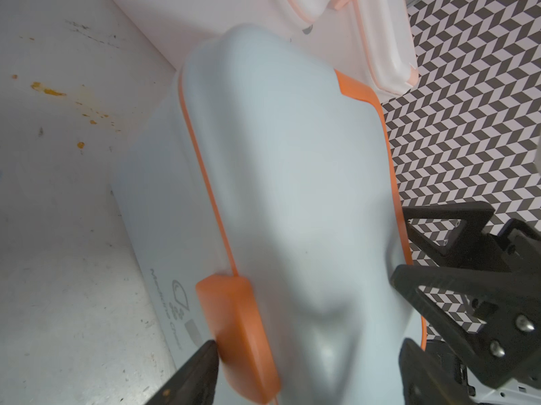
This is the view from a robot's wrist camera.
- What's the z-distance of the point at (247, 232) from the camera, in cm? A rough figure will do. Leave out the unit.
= 8
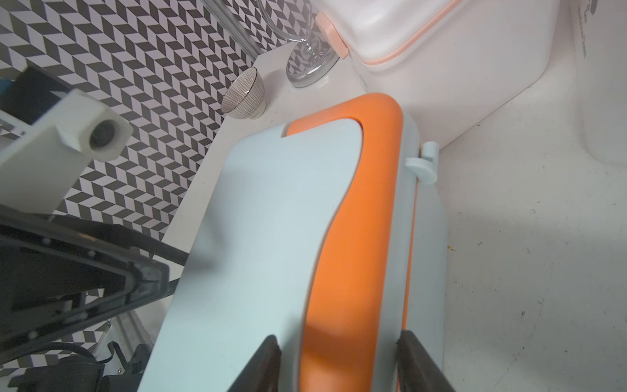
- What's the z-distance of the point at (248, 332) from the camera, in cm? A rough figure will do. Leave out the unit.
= 10
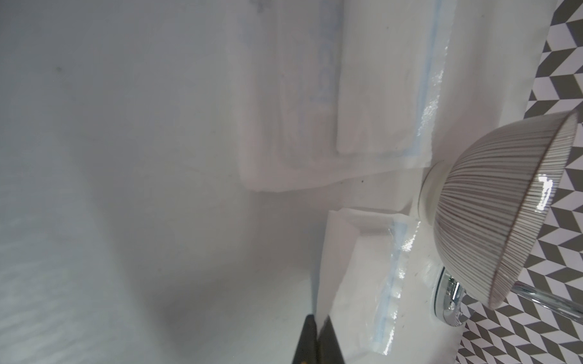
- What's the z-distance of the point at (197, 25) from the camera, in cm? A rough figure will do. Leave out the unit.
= 7
